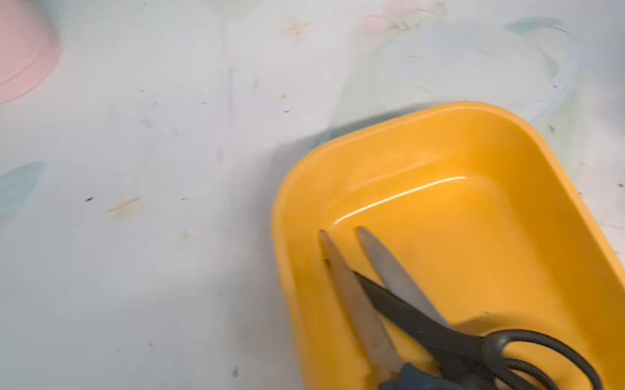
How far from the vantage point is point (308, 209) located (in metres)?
0.310

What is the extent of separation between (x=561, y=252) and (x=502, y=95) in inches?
5.68

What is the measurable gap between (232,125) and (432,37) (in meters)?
0.182

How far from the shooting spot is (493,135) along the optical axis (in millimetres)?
284

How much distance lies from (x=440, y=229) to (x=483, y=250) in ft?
0.104

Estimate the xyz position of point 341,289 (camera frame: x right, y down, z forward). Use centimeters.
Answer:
(2.1, 5.5, 30.3)

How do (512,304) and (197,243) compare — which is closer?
(512,304)

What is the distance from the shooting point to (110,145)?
1.323 feet

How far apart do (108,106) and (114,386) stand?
0.210 m

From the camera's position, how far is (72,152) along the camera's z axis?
0.407m

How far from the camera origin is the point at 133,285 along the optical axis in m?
0.343

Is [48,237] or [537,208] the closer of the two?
[537,208]

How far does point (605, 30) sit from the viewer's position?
1.206ft

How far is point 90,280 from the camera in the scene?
35.2cm

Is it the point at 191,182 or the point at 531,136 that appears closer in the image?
the point at 531,136

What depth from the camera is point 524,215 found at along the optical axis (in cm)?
28.8

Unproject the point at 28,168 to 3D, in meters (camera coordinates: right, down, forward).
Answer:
(-0.206, -0.021, 0.408)
